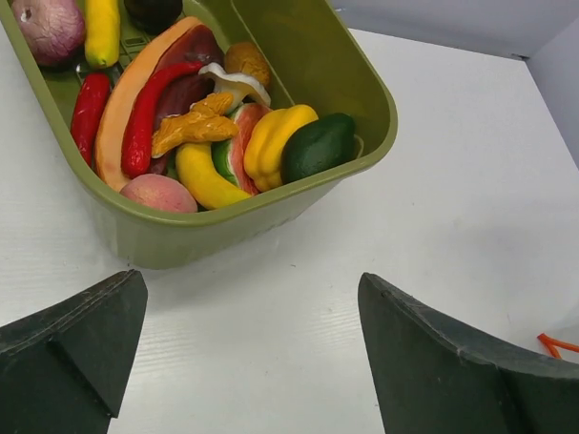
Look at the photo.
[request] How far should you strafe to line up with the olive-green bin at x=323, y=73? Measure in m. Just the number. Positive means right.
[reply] 0.063
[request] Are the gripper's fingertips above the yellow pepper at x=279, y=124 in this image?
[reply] no
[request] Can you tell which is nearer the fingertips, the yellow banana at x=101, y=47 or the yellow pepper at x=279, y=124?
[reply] yellow pepper
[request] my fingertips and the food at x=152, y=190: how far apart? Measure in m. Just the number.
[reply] 0.213
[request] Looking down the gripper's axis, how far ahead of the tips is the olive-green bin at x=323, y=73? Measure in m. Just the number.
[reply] 0.314
